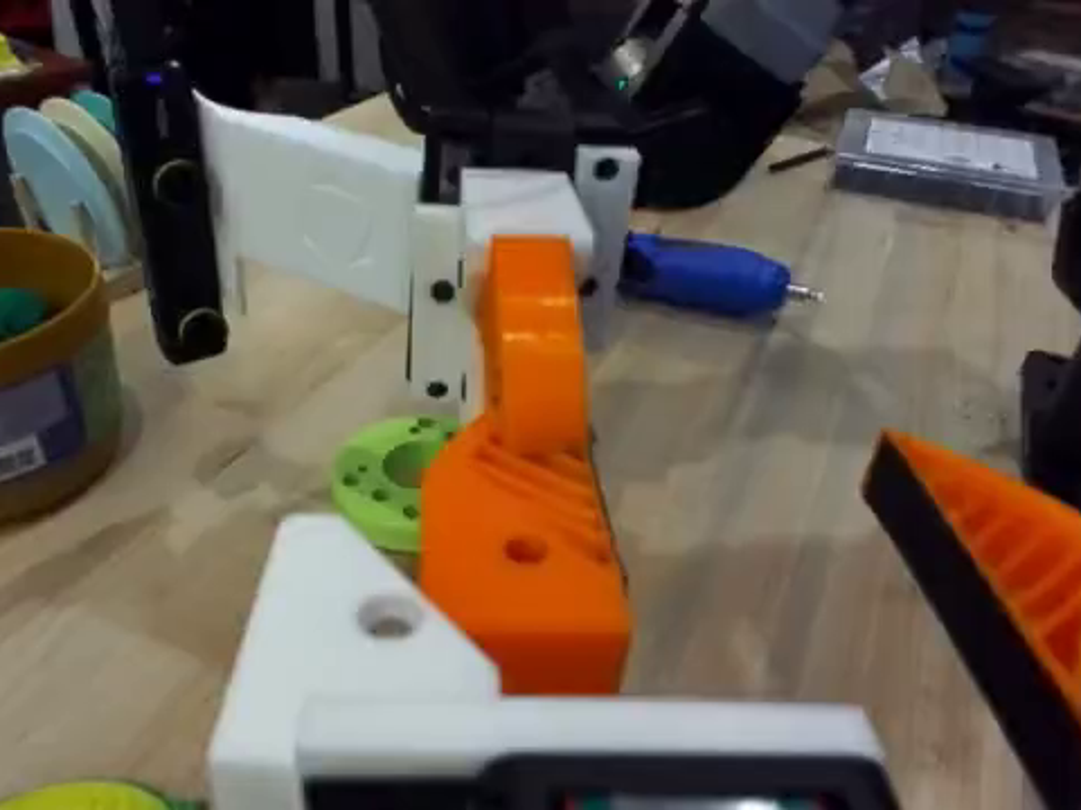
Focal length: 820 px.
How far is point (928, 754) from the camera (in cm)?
31.4
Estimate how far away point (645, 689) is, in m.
0.334
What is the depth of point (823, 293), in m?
0.617
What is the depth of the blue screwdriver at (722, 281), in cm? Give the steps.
Physical size ≈ 4.8 cm
Opposite edges: (716, 314), (730, 245)
Size in the image = √((730 - 716)² + (314 - 245)²) = 70 px
Depth = focal length × physical size / size in the image = 820 × 4.8 / 70 = 56.2 cm
